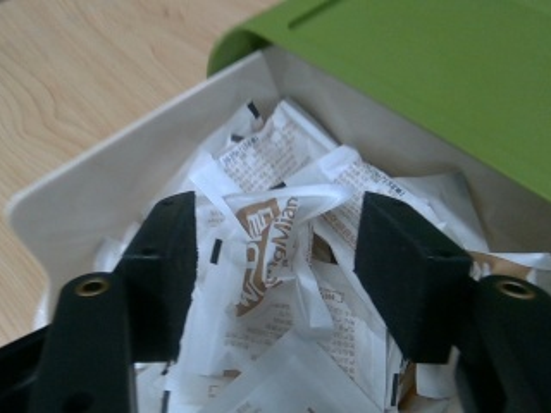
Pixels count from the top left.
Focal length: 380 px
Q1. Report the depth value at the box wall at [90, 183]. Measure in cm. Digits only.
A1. 12.4

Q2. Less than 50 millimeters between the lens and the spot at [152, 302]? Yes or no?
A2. no

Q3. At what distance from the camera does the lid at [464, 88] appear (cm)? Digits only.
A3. 13.2

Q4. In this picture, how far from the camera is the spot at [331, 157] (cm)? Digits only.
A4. 16.5

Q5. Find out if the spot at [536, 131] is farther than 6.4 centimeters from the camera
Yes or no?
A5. yes

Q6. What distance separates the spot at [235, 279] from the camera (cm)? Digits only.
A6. 12.4

